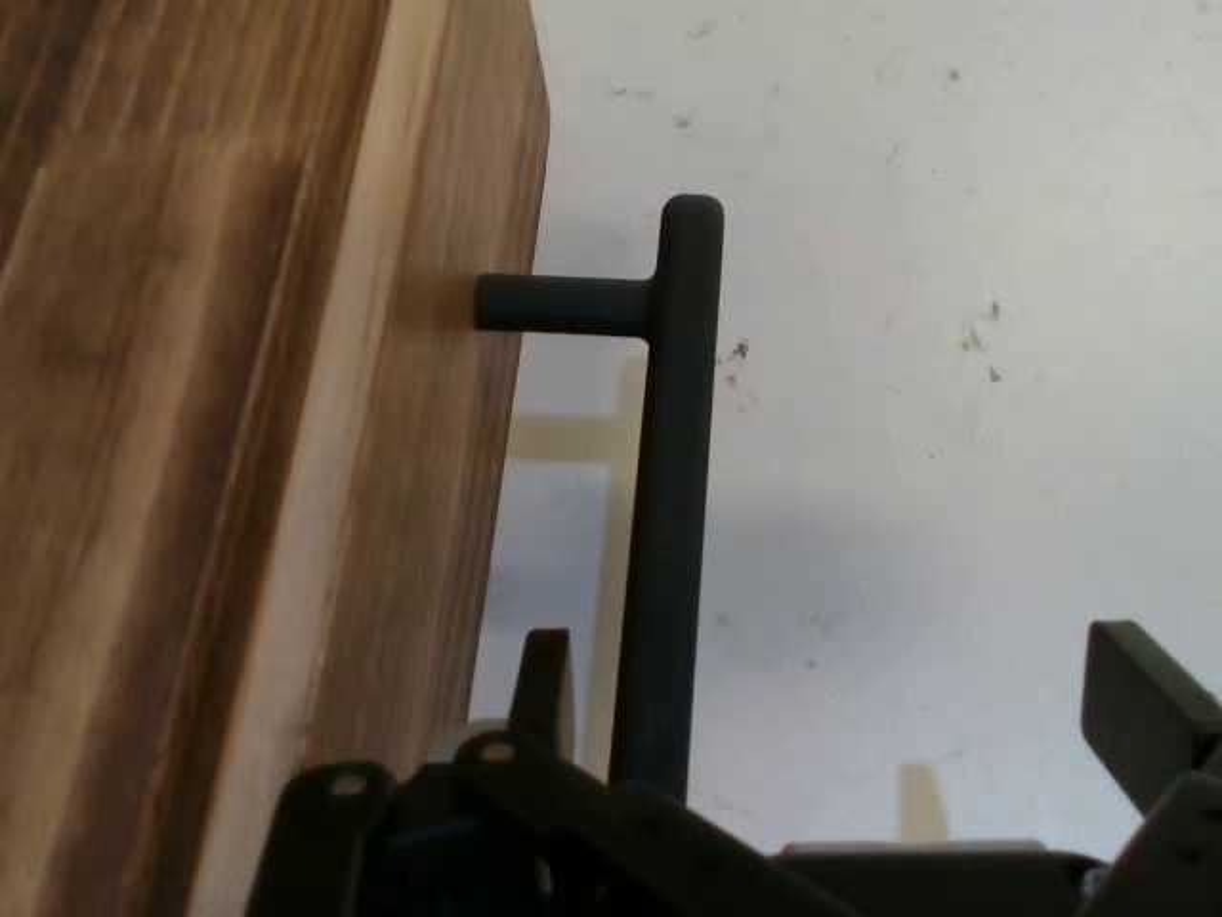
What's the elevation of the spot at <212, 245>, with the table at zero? 13.9 centimeters.
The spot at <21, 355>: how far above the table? 14.0 centimeters.
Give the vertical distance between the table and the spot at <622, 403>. 0.0 centimeters.
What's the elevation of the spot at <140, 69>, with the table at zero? 14.0 centimeters.
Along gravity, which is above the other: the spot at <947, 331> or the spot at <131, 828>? The spot at <131, 828>.
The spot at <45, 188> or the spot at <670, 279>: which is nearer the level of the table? The spot at <670, 279>.
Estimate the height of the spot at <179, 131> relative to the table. 13.9 centimeters.
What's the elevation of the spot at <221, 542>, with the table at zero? 13.5 centimeters.
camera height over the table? 28.7 centimeters.
